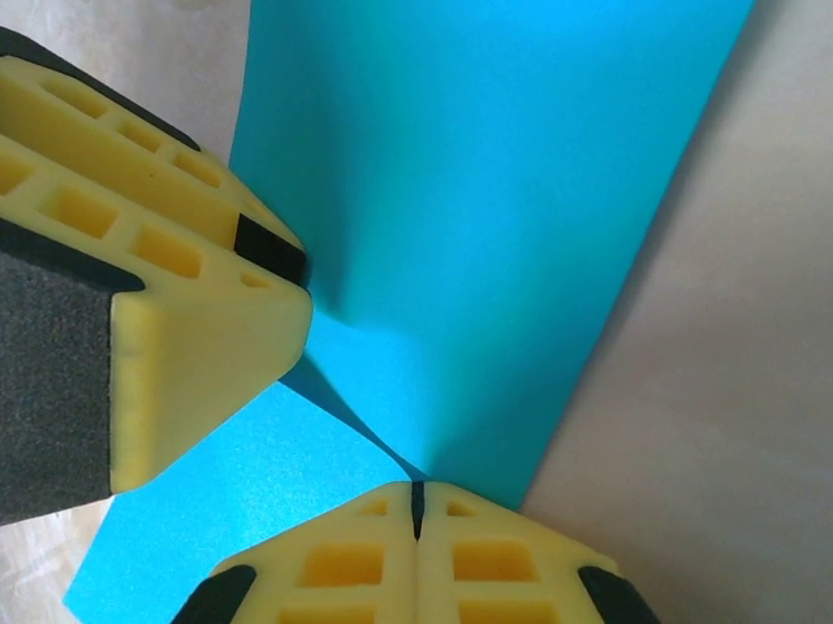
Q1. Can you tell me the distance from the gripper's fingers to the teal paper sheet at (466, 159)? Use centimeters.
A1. 6.3

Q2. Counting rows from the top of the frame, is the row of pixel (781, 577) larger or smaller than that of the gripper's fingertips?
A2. larger

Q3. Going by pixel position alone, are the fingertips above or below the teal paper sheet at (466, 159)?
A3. below

